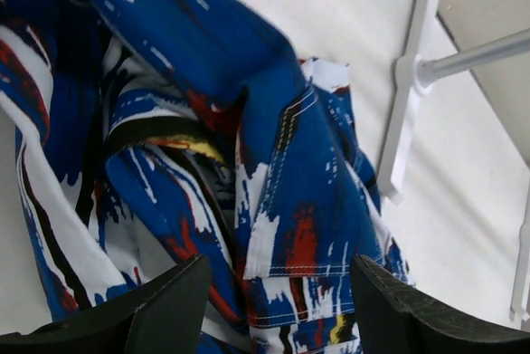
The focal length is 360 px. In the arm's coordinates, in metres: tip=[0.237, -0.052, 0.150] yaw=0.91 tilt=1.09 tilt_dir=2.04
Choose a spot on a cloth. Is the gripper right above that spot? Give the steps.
Cloth: pixel (177, 136)
Going straight down, the gripper lands at: (164, 251)
Error right in the picture ≈ -0.013 m (as if seen from straight overhead; perspective puts the point's pixel right of the landing spot)
Error up in the picture ≈ 0.069 m
Picture right, in the arm's axes = (cos(yaw), sin(yaw)) = (cos(0.91), sin(0.91)) = (0.614, 0.790)
Picture up, in the arm's axes = (-sin(yaw), cos(yaw)) = (-0.790, 0.614)
Move = error right × picture right + error up × picture up = -0.013 × (0.614, 0.790) + 0.069 × (-0.790, 0.614) = (-0.062, 0.032) m
Goal = tip + move = (0.237, -0.052) + (-0.062, 0.032) = (0.175, -0.020) m
Length of the move = √((-0.062)² + 0.032²) = 0.070 m
Lined up (within 0.02 m)? 0.070 ≥ 0.02, so no
